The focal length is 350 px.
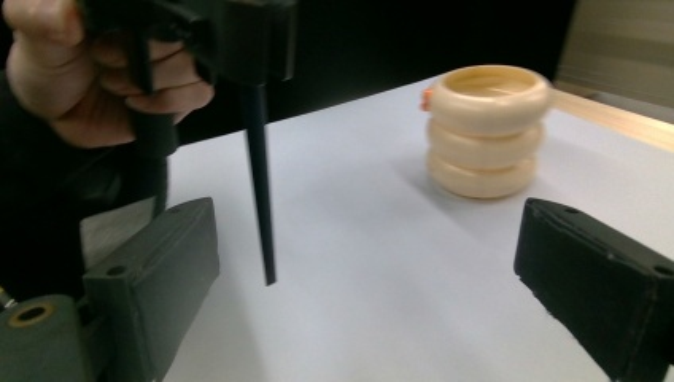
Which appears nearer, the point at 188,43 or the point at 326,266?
the point at 188,43

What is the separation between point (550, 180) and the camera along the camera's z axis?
328 mm

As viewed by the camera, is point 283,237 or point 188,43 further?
point 283,237

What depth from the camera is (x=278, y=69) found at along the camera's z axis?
108 millimetres

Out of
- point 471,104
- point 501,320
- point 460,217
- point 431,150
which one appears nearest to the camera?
point 501,320

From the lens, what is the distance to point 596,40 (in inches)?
51.12

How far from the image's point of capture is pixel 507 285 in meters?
0.243

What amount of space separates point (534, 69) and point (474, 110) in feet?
3.810

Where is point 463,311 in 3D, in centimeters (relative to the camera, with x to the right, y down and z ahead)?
(8.6, 8.2, 23.2)

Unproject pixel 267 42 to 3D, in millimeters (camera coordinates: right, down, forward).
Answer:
(-20, -43, 101)

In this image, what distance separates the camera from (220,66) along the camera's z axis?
0.331 feet

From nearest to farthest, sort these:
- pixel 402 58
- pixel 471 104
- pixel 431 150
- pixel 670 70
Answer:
1. pixel 471 104
2. pixel 431 150
3. pixel 402 58
4. pixel 670 70

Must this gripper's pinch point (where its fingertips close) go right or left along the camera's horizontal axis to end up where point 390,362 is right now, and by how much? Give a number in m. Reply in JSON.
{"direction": "right", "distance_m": 0.024}

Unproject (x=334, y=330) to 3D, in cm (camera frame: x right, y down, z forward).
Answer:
(-0.1, 9.5, 23.5)

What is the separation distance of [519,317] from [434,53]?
0.909 metres

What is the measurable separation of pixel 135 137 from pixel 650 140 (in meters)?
0.513

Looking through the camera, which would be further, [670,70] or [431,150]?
[670,70]

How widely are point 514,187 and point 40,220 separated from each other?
458 mm

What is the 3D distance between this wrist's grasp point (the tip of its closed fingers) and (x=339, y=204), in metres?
0.237

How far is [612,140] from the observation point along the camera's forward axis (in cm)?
36.5

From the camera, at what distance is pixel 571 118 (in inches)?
16.40

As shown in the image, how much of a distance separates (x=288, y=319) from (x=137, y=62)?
18.6cm

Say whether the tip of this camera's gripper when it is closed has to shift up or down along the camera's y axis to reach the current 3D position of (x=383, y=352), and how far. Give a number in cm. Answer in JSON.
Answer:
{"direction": "down", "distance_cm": 9.6}

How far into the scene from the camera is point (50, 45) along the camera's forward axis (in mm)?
144

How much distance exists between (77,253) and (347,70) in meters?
0.705

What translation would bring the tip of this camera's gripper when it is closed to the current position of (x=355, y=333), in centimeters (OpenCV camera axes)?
(0.4, 9.0, 11.9)

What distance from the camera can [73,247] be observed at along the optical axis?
383mm
